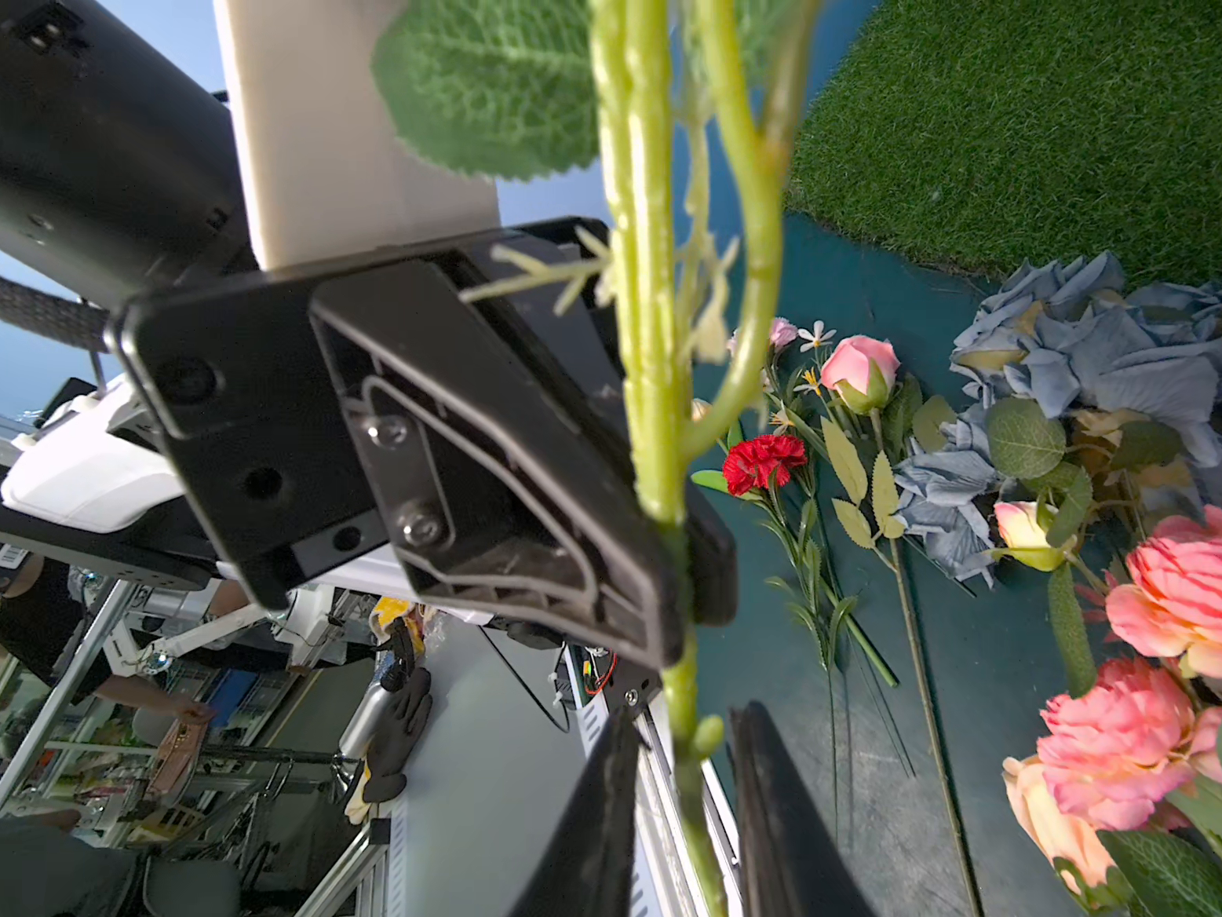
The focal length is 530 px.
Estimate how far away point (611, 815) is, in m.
0.079
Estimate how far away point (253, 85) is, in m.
0.092
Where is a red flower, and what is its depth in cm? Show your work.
Position in the image: (761, 459)
Endpoints: (723, 472), (804, 452)
Span in pixels = sqrt((804 - 723)**2 + (472 - 452)**2) = 83 px
True span ~ 7.3 cm
Distance = focal length * true span / span in pixels = 530 * 7.3 / 83 = 46.6 cm
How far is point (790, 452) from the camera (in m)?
0.458
